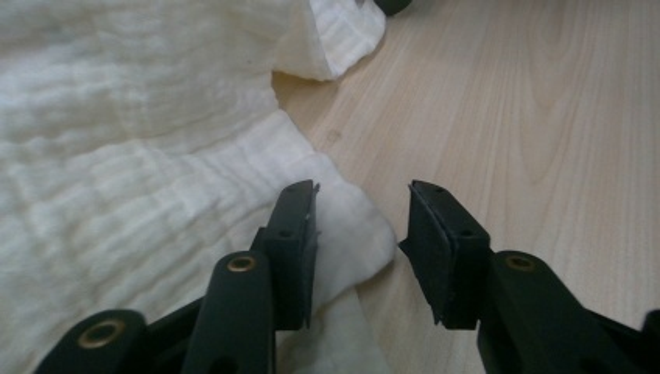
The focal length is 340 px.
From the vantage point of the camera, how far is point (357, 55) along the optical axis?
15.9 centimetres

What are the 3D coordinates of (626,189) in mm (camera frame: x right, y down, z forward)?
(124, 1, 141)

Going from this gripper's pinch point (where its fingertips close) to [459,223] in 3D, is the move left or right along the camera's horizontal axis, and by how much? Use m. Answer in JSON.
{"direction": "right", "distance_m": 0.020}

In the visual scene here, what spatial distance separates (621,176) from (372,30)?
0.129 meters

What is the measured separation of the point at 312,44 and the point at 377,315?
0.106m

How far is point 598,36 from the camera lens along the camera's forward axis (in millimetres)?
188

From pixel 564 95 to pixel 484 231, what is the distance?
13.2 centimetres

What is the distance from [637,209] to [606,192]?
13 millimetres

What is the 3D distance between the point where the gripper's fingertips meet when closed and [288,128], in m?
0.046

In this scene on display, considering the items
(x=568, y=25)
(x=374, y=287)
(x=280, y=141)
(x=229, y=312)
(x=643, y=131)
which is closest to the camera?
(x=229, y=312)

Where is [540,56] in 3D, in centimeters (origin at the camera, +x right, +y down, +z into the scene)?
(11.0, -6.8, 17.5)

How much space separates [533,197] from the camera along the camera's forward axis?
134mm

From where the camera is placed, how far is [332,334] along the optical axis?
0.103 m

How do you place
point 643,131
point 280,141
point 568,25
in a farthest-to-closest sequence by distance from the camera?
point 568,25
point 643,131
point 280,141

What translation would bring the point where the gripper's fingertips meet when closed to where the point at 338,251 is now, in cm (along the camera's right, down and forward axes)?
(-0.7, 1.1, -1.6)

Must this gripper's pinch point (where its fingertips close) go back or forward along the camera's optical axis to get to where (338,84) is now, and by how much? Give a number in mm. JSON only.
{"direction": "forward", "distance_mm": 37}

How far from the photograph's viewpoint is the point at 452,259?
0.233ft

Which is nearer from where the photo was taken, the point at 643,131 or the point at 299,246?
the point at 299,246

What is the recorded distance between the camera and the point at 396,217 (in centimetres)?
12.4

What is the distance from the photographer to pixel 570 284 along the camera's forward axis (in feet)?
0.391

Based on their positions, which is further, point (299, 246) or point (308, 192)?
point (308, 192)

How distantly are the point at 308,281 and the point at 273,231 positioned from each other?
1.6 centimetres

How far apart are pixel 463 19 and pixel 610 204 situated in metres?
0.117

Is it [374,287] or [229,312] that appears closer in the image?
[229,312]

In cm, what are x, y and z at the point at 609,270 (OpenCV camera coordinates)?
(10.3, 3.0, 12.3)

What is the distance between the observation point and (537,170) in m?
0.141

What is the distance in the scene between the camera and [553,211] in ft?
0.434
